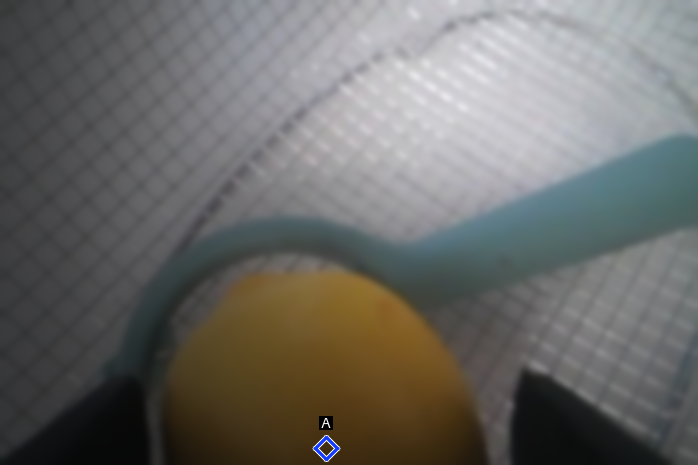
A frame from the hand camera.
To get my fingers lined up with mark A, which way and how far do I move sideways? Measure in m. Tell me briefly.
Just about 0.001 m to the left.

